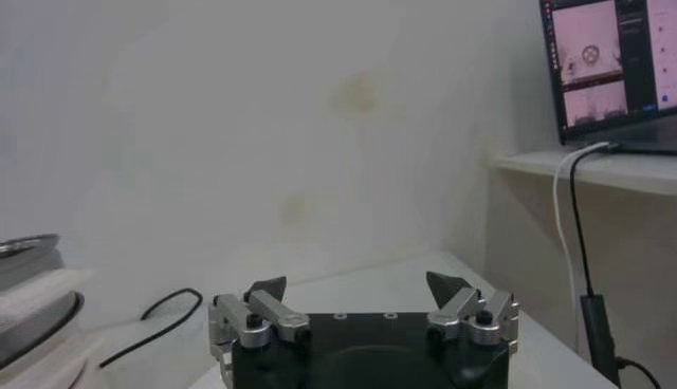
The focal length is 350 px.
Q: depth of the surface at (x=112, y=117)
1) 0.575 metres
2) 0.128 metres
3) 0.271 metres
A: 1
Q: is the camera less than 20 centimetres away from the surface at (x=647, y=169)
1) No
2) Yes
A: 1
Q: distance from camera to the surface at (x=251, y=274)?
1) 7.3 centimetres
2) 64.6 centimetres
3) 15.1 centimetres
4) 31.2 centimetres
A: 2
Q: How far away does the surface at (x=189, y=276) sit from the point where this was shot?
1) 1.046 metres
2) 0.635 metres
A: 2
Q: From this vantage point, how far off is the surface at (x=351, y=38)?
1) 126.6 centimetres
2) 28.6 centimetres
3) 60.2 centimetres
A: 3
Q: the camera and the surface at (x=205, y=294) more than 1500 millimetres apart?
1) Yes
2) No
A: 2
